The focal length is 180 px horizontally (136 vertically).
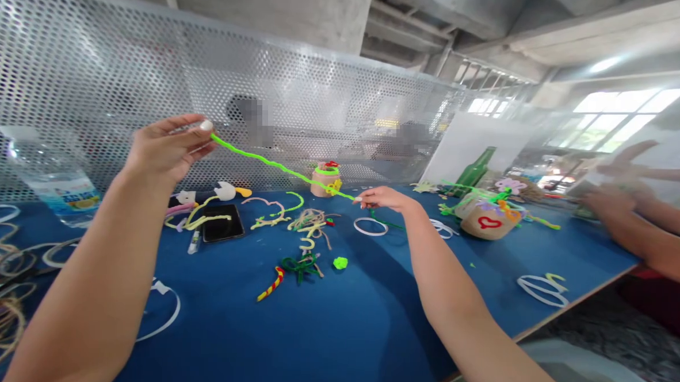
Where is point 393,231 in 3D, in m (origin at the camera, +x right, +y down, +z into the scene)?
(0.135, 0.137, 0.477)

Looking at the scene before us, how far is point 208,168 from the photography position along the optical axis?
0.602 m

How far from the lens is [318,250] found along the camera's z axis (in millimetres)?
358

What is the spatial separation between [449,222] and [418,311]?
0.405 m

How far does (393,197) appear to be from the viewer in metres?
0.404

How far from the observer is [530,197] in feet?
3.255

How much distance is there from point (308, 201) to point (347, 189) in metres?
0.212

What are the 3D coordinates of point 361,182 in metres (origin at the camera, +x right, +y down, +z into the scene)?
(0.094, -0.047, 0.843)

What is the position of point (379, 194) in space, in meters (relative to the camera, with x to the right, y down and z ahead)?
(0.088, 0.012, 0.427)

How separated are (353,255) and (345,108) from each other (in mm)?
2666

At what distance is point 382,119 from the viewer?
2681 mm

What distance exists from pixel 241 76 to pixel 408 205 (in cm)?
330.1

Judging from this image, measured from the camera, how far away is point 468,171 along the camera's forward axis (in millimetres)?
790

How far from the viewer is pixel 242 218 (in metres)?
0.422

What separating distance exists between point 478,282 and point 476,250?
0.413ft

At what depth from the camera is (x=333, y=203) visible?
58.7 cm

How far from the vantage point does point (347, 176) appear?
3.006 feet

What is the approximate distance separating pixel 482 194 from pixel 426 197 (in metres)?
0.227
